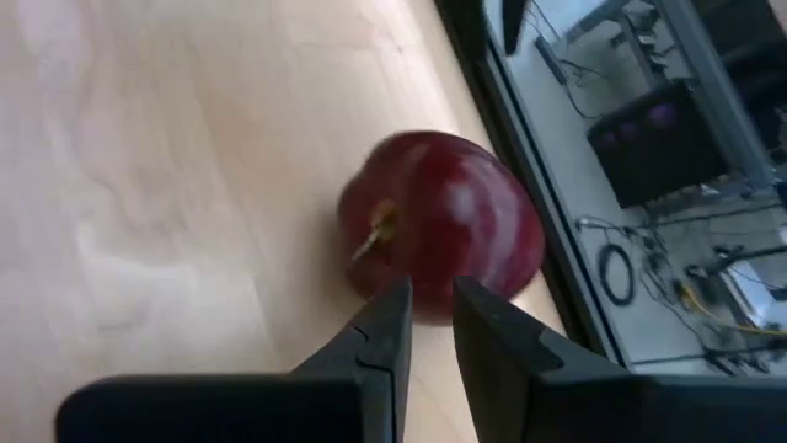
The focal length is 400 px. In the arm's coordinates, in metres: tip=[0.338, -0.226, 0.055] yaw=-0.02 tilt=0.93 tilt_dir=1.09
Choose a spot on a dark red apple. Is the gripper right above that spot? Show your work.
Dark red apple: at (438, 217)
Spot straight below the gripper: (341, 327)
Gap right in the picture ≈ 0.005 m
Gap up in the picture ≈ 0.025 m
Picture right, in the arm's axes = (cos(yaw), sin(yaw)) = (cos(-0.02), sin(-0.02)) = (1.000, -0.020)
Picture up, in the arm's axes = (-sin(yaw), cos(yaw)) = (0.020, 1.000)
Move = gap right · picture right + gap up · picture up = 0.005 · (1.000, -0.020) + 0.025 · (0.020, 1.000) = (0.005, 0.025) m
Goal = tip + move = (0.338, -0.226) + (0.005, 0.025) = (0.343, -0.201) m
Length of the move = √(0.005² + 0.025²) = 0.025 m
Lined up (within 0.02 m)? 0.025 ≥ 0.02, so no
